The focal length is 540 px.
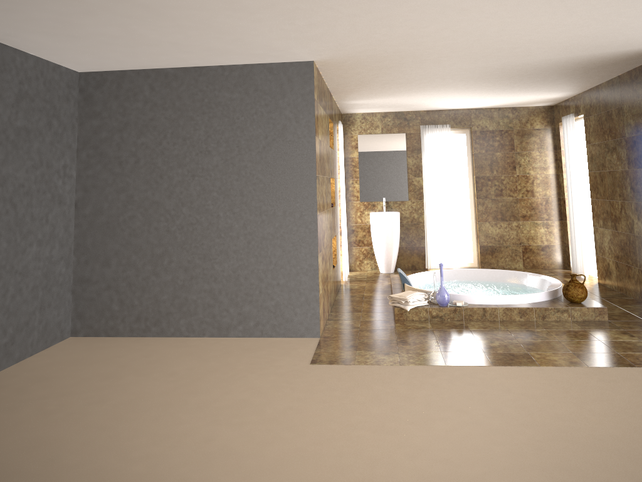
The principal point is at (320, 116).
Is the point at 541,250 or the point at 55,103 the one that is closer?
the point at 55,103

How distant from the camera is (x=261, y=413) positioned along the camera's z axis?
322 cm

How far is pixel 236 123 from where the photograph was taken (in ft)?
16.8

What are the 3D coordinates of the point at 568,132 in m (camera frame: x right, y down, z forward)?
(3.56, 0.23, 7.78)

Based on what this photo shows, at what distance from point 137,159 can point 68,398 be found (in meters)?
2.18

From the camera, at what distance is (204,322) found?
16.1ft

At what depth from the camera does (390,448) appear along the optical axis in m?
2.75

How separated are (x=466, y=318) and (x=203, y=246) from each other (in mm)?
2623

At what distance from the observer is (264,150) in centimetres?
505

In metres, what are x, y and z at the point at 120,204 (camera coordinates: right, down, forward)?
(-1.90, 0.83, 5.13)

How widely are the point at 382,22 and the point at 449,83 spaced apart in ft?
9.02

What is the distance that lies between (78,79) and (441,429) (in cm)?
438

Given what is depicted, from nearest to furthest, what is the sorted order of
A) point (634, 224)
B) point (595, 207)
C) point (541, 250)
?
point (634, 224), point (595, 207), point (541, 250)

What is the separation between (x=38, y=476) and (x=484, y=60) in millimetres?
4581

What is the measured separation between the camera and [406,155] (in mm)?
8682

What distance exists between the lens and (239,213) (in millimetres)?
5002

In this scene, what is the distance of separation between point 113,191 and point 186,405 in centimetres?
239

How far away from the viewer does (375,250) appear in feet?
27.0

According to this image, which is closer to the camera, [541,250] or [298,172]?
[298,172]

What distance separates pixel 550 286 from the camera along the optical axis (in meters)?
5.78

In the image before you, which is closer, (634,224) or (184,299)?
(184,299)

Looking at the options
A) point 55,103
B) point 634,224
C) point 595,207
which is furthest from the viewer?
point 595,207

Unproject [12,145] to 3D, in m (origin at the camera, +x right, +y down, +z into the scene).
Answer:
(-2.46, 0.23, 4.33)
